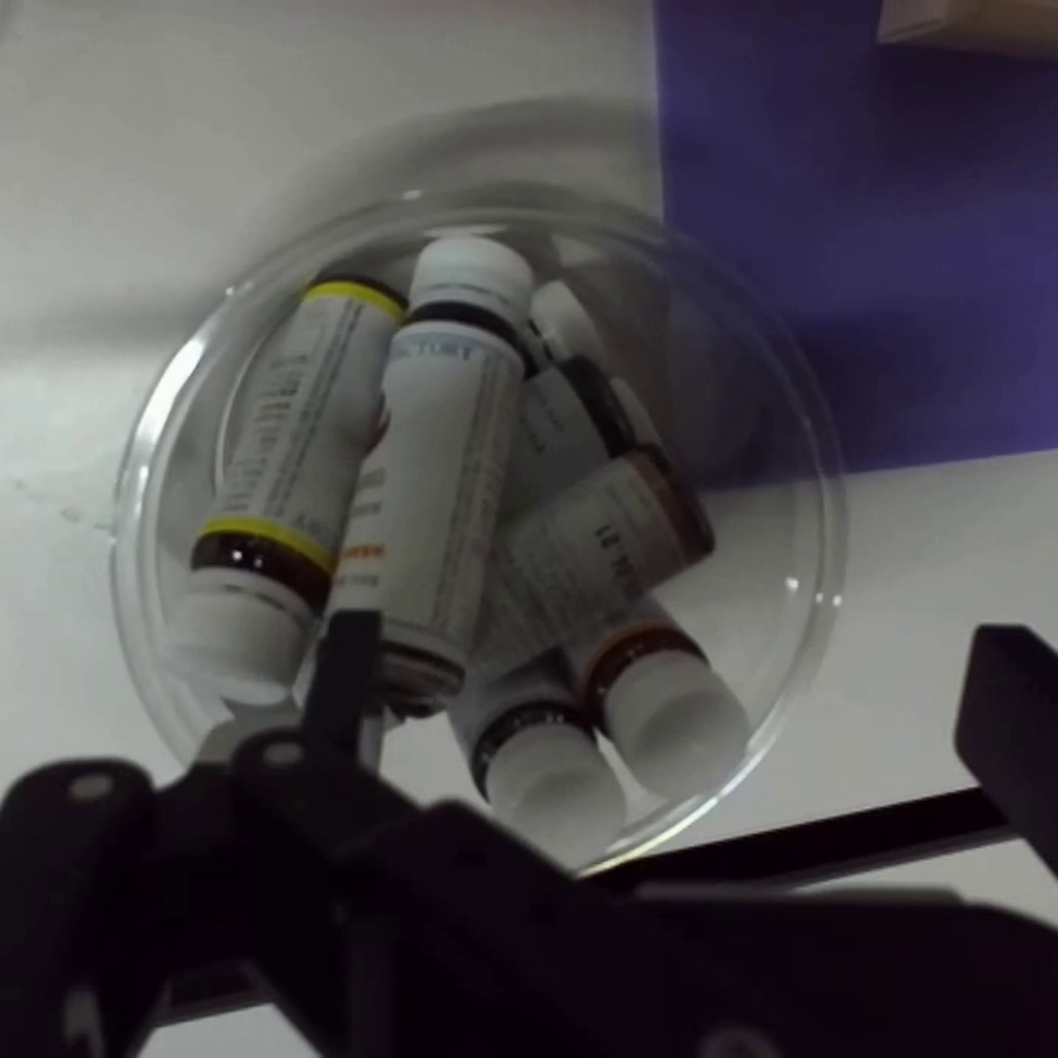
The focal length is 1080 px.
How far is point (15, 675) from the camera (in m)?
0.24
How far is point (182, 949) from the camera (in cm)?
11.4
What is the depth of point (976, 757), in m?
0.16
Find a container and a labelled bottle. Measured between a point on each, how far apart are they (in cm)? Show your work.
Container: at (754, 600), depth ≈ 26.3 cm
Labelled bottle: at (265, 556), depth ≈ 17.1 cm
Offset in the image plane ≈ 10.2 cm
Depth offset = 26.3 − 17.1 = 9.2 cm
Total distance = √(offset in the image plane² + depth offset²) = √(10.2² + 9.2²) = 13.7 cm
